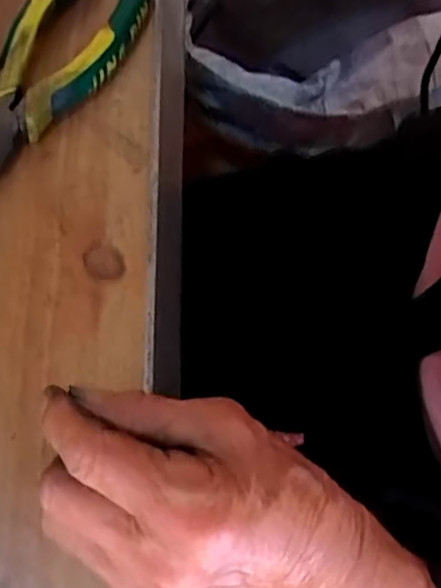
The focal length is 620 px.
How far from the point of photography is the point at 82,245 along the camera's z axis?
29.4cm

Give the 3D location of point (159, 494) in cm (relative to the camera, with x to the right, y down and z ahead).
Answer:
(-2.0, 6.4, 19.0)

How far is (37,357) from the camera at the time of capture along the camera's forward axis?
26.6cm

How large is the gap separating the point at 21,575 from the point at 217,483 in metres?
0.102

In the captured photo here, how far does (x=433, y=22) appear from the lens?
0.588 metres

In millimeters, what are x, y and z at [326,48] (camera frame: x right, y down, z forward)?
(123, -304, 867)

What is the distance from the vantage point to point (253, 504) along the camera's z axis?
0.660 feet

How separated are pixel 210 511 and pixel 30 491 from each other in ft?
0.312

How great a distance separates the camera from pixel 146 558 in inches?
7.55

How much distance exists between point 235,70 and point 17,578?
0.484m

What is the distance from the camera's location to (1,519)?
23.9cm

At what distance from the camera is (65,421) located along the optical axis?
0.678ft

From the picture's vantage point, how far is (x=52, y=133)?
0.312 m

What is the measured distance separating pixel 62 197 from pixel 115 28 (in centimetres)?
9.1

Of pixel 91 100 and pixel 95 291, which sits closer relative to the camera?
pixel 95 291

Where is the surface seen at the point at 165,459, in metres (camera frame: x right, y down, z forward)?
(-0.019, 0.055, 0.198)

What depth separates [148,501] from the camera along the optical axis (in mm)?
189

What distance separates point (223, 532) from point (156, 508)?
0.074 ft
